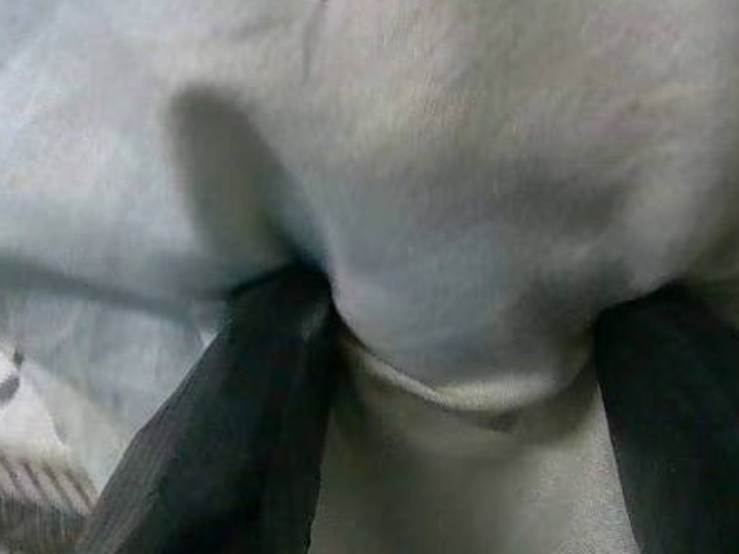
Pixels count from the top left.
* **estimated 3D distance, pixel (329, 211) to pixel (64, 237):** 38 millimeters
* **true distance pixel (391, 513) to pixel (591, 201):** 61 millimeters
* **shallower of pixel (391, 513) and pixel (269, 371):** pixel (269, 371)
